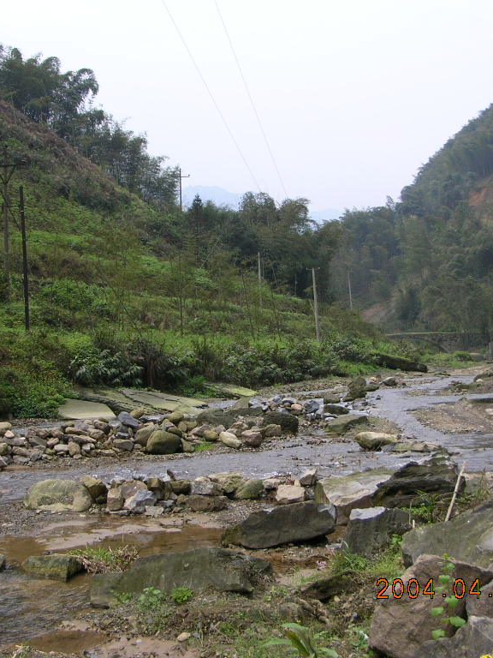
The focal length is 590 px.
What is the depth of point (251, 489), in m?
7.914
